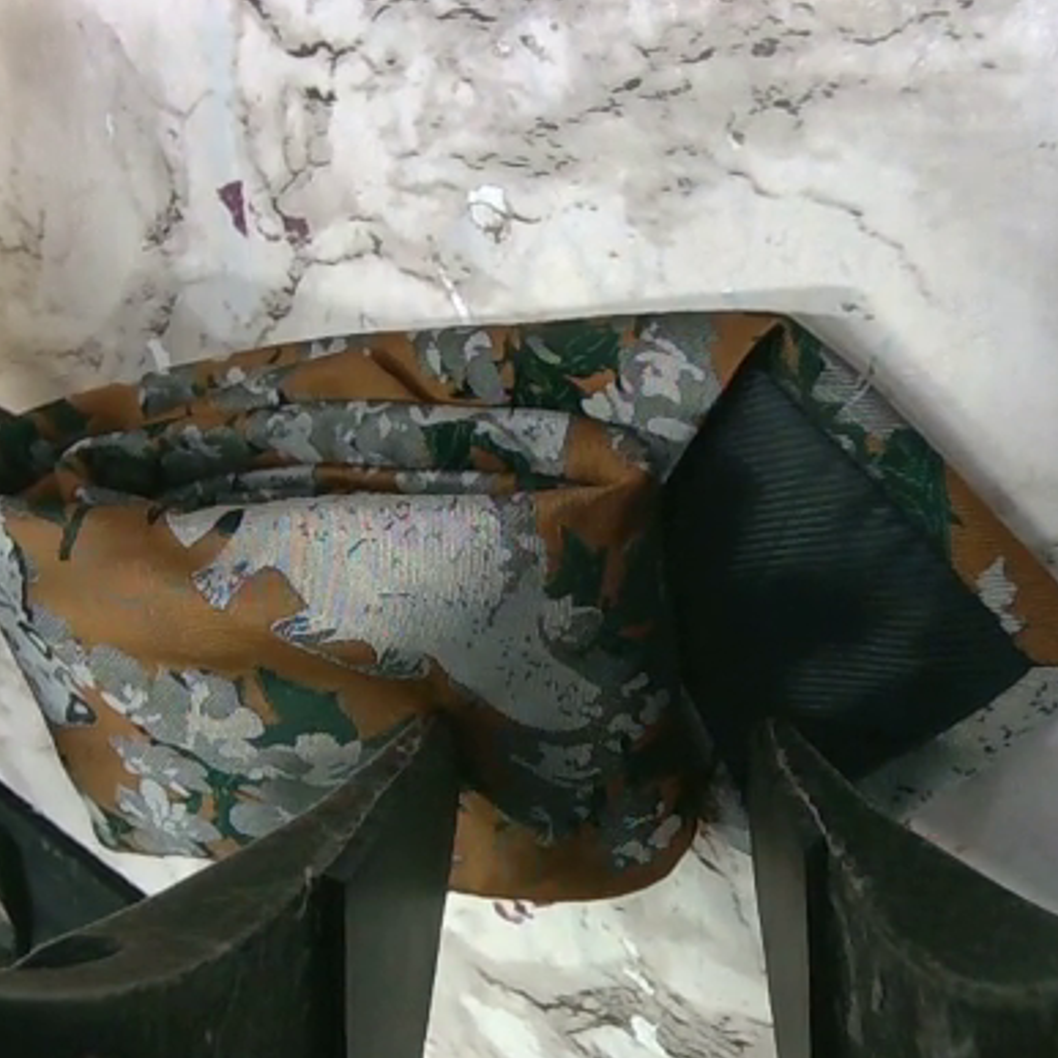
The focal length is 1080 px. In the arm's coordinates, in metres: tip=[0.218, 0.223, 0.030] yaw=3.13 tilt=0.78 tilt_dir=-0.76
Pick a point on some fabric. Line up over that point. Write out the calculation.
Fabric: pixel (252, 559)
Where the gripper would land: (611, 741)
Gap right in the picture ≈ -0.033 m
Gap up in the picture ≈ 0.029 m
Picture right, in the arm's axes = (cos(yaw), sin(yaw)) = (cos(3.13), sin(3.13)) = (-1.000, 0.012)
Picture up, in the arm's axes = (-sin(yaw), cos(yaw)) = (-0.012, -1.000)
Move = gap right * picture right + gap up * picture up = -0.033 * (-1.000, 0.012) + 0.029 * (-0.012, -1.000) = (0.033, -0.029) m
Target = tip + move = (0.218, 0.223) + (0.033, -0.029) = (0.251, 0.194) m
Distance to move = sqrt(0.033^2 + (-0.029)^2) = 0.044 m
Lined up before moving (within 0.02 m)? 0.044 >= 0.02, so no
